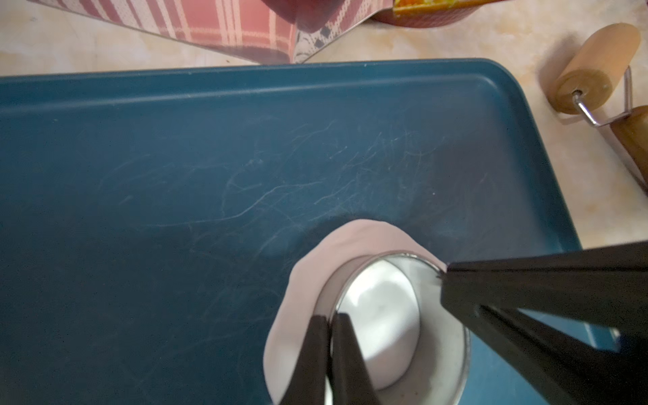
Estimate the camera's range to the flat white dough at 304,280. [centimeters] 12.3 cm
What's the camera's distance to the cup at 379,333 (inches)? 4.9 in
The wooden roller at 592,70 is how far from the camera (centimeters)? 19.0 cm
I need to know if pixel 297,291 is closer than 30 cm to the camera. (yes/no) Yes
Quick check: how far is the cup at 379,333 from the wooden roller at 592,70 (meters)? 0.267 m
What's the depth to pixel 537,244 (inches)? 6.9 in
